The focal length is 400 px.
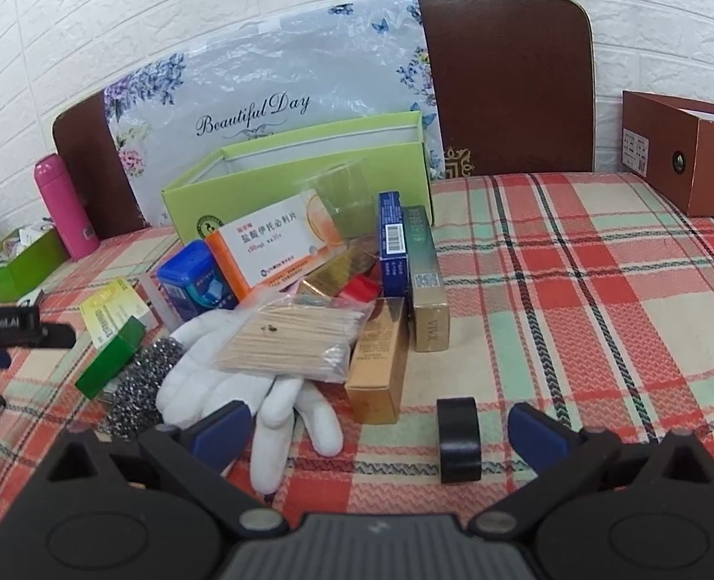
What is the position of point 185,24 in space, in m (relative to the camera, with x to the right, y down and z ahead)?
(-0.248, -0.380, 0.442)

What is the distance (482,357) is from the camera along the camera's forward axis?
0.24 meters

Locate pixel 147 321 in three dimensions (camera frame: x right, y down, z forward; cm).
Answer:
(-19.5, 2.7, 33.7)

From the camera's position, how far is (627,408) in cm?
18.3

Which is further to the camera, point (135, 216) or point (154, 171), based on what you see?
point (135, 216)

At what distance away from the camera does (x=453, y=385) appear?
0.23 m

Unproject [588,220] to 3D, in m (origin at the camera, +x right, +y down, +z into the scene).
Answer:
(0.228, -0.071, 0.347)

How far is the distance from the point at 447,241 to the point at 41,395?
16.71 inches

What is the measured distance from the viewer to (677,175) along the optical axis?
0.32 m

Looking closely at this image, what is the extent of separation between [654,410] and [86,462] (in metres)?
0.26

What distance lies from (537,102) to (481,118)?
7.8cm

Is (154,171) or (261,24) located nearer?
(261,24)

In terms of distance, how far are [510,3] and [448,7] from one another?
77 millimetres

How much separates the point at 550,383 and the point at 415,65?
0.40 metres

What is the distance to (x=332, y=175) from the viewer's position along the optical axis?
350mm

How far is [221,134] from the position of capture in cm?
51.1

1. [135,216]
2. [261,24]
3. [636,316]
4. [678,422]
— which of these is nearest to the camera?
[678,422]

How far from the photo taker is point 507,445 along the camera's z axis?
0.613 ft

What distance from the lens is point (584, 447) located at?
0.237ft

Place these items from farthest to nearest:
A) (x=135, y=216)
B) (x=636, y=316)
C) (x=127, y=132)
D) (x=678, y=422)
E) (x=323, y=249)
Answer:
(x=135, y=216), (x=127, y=132), (x=323, y=249), (x=636, y=316), (x=678, y=422)

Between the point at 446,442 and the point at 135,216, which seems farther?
the point at 135,216

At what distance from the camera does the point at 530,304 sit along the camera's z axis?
274mm

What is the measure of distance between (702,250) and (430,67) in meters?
0.37
